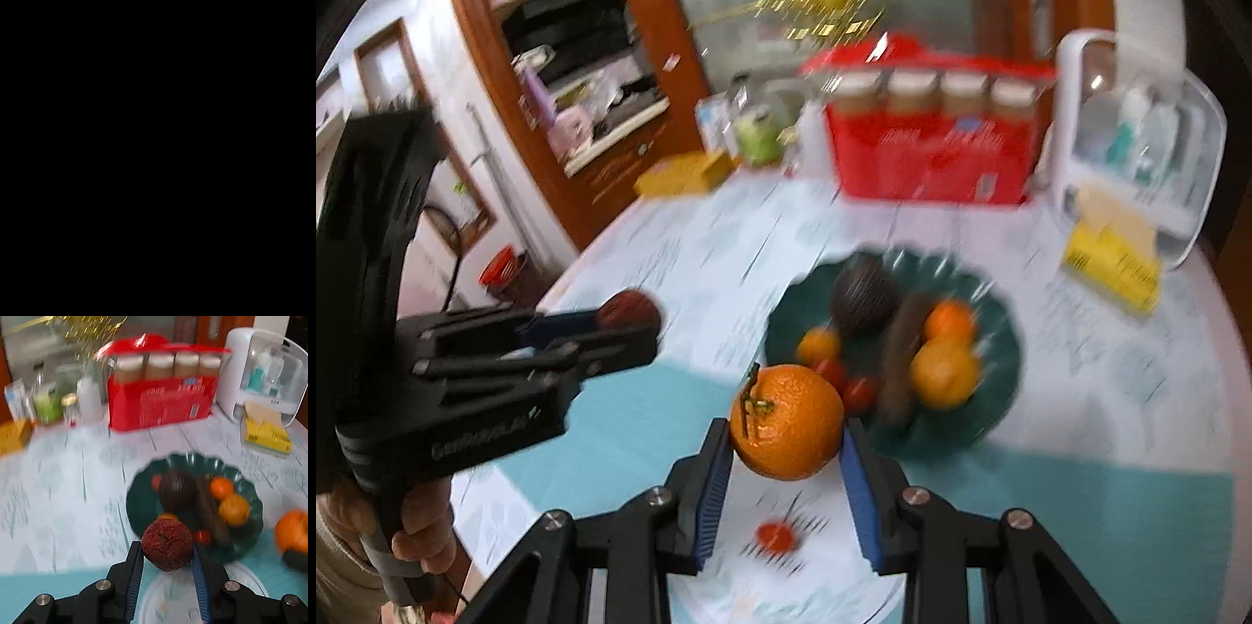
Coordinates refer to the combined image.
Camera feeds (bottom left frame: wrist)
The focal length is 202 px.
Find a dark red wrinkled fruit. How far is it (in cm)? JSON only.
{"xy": [167, 544], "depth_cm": 10.9}
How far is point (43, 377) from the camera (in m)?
0.382
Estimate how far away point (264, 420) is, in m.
0.427
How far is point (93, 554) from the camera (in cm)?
29.1
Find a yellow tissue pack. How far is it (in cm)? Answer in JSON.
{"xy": [267, 433], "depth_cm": 43.0}
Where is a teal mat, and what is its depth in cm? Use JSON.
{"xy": [7, 597], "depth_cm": 22.4}
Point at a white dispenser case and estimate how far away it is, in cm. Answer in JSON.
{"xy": [270, 374], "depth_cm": 45.6}
